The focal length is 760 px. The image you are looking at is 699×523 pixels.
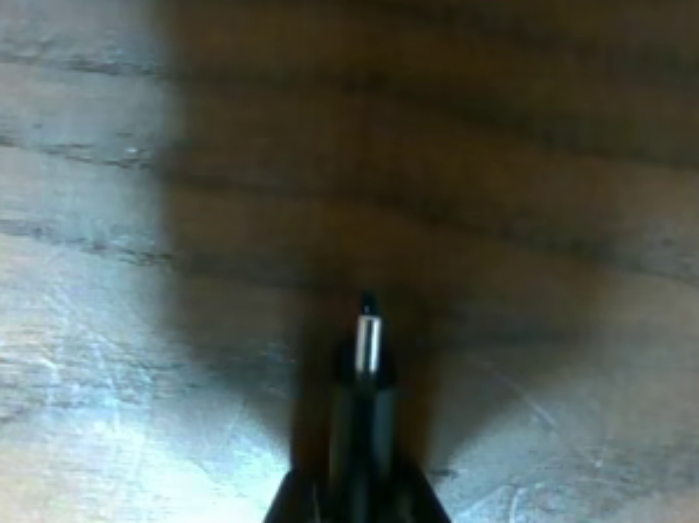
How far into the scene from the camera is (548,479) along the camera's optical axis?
0.094 metres

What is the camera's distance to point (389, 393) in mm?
88

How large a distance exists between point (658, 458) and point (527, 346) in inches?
0.91

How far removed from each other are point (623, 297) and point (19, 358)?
0.070 metres

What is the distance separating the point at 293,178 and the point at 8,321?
3.9 centimetres

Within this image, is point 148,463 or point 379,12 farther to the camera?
point 148,463

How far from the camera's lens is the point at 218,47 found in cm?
7.2

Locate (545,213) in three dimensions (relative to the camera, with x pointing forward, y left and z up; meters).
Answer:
(0.078, -0.020, 0.005)

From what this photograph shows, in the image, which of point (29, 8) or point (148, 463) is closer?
point (29, 8)

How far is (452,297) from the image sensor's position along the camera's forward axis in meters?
0.083

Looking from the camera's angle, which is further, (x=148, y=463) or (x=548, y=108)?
(x=148, y=463)

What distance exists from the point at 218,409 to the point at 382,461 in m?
0.021

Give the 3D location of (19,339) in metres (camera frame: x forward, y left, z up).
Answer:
(0.089, 0.039, -0.009)

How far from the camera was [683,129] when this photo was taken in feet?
0.241

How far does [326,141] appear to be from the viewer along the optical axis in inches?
2.99

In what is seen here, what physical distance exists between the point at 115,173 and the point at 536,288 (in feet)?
0.152

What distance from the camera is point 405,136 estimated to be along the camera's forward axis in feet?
0.247

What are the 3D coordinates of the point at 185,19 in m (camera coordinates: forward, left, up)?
(0.071, 0.016, 0.023)

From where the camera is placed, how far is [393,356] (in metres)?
0.087

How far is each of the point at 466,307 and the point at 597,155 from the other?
0.021 meters

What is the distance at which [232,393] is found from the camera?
0.298 feet
